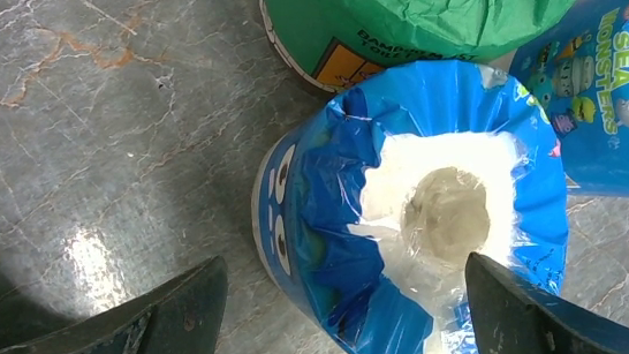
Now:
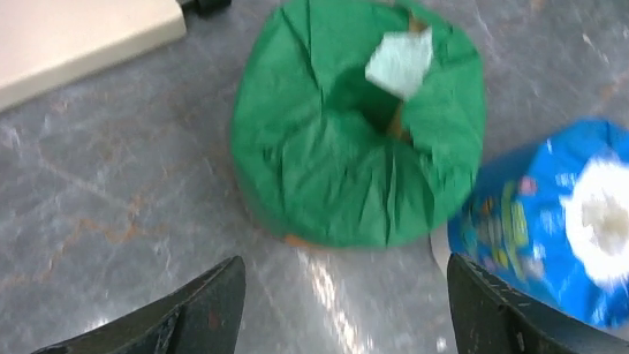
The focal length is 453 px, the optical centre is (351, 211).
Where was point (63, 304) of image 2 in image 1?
[42, 139]
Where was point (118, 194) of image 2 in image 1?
[109, 7]
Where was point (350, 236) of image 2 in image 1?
[433, 25]
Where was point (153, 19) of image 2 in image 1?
out of view
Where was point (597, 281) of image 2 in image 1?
out of view
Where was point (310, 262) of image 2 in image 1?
hidden
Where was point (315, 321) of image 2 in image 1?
hidden
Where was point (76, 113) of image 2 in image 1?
out of view
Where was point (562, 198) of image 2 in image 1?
out of view
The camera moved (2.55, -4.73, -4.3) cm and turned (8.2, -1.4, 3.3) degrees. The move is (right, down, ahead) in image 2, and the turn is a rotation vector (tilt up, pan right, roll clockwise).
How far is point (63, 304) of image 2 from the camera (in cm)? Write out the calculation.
In image 1: (42, 139)
Lens distortion: small
With the camera's turn undone = (42, 139) rotated by (-8.2, 1.4, -3.3) degrees = (59, 222)
Disparity in y = 222 - 304 = -82 px
Pixels from centre = 222 - 211 = 11 px
Depth = (focal length * move down - pixels from centre * move ahead) / disparity = (453 * (-4.73) - 11 * (-4.3)) / (-82) = (-2142.69 - (-47.3)) / (-82) = -2095.39 / (-82) = 25.6 cm
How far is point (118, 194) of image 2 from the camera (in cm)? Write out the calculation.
In image 1: (109, 7)
Lens distortion: small
With the camera's turn undone = (109, 7) rotated by (-8.2, 1.4, -3.3) degrees = (126, 95)
Disparity in y = 95 - 194 = -99 px
Pixels from centre = 95 - 211 = -116 px
Depth = (focal length * move down - pixels from centre * move ahead) / disparity = (453 * (-4.73) - (-116) * (-4.3)) / (-99) = (-2142.69 - 498.8) / (-99) = -2641.49 / (-99) = 26.7 cm
